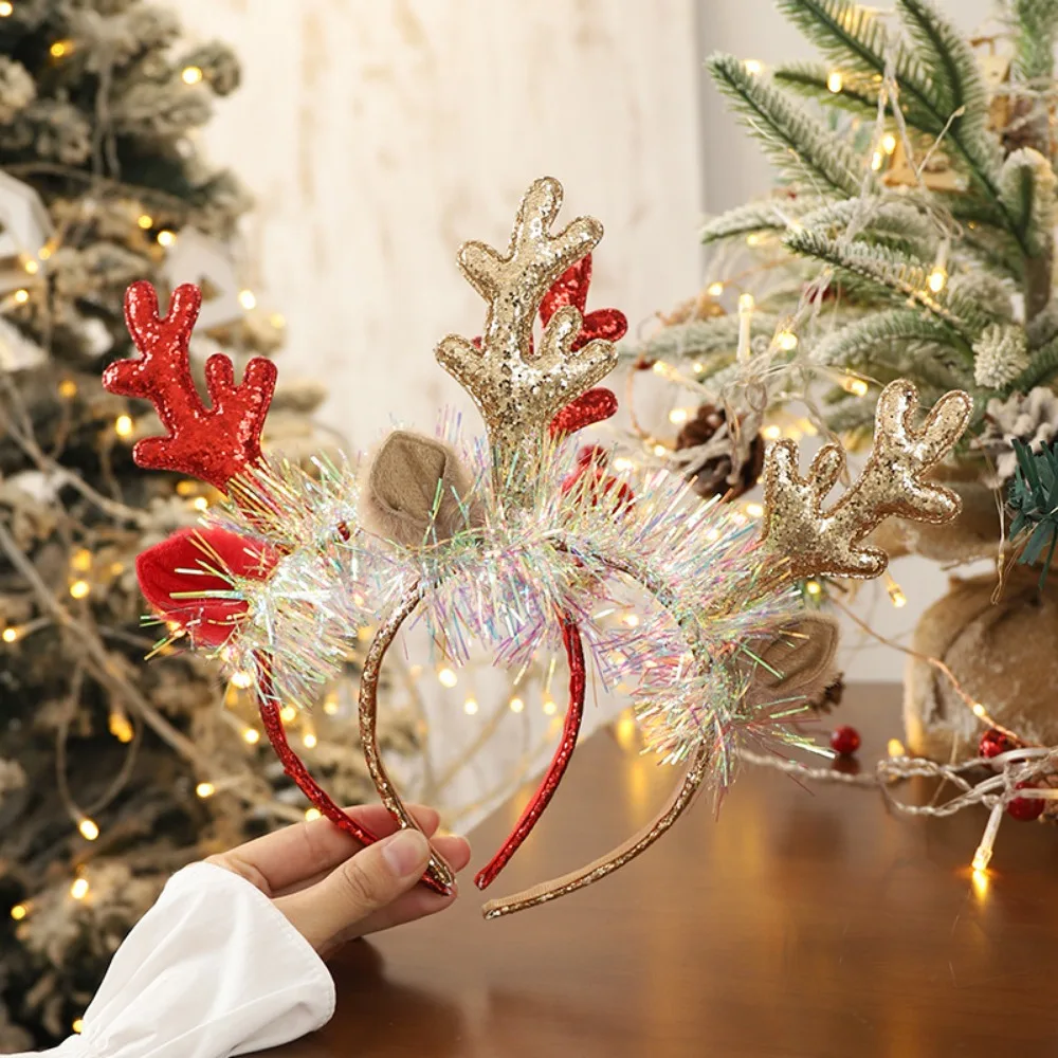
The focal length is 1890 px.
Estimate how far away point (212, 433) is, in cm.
69.9
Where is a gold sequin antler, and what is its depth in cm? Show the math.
Location: (507, 339)
Edges: (507, 504), (545, 177)
Apparent size = √((545 - 507)² + (504 - 177)²) = 329 px
True size ≈ 11.5 cm
Distance = focal length · true size / apparent size = 1890 · 11.5 / 329 = 66.1 cm
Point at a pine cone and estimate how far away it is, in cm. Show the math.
Location: (724, 459)
Edges: (694, 416), (745, 491)
Apparent size = √((745 - 694)² + (491 - 416)²) = 91 px
True size ≈ 4.3 cm
Distance = focal length · true size / apparent size = 1890 · 4.3 / 91 = 89.3 cm
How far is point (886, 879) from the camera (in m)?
0.741
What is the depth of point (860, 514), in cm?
64.8
